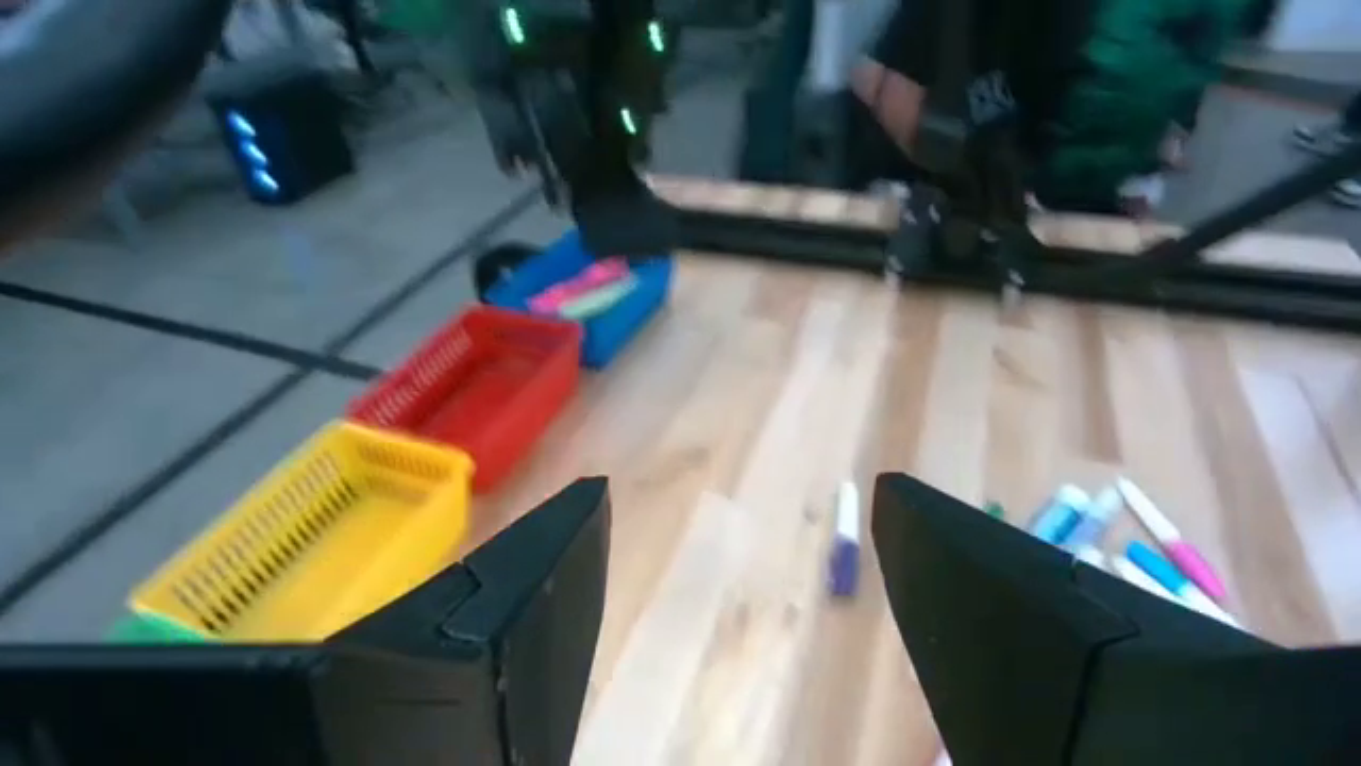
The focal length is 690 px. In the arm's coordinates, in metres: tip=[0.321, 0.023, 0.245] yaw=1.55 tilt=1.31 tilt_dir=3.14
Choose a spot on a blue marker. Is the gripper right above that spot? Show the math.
Blue marker: at (1055, 520)
Where the gripper would land: below the picture
Offset right in the picture ≈ 0.191 m
Offset up in the picture ≈ 0.211 m
Picture right, in the arm's axes = (cos(yaw), sin(yaw)) = (cos(1.55), sin(1.55)) = (0.021, 1.000)
Picture up, in the arm's axes = (-sin(yaw), cos(yaw)) = (-1.000, 0.021)
Move = offset right · picture right + offset up · picture up = 0.191 · (0.021, 1.000) + 0.211 · (-1.000, 0.021) = (-0.207, 0.195) m
Target = tip + move = (0.321, 0.023) + (-0.207, 0.195) = (0.114, 0.218) m
Distance to move = √((-0.207)² + 0.195²) = 0.284 m
Lined up (within 0.02 m)? 0.284 ≥ 0.02, so no
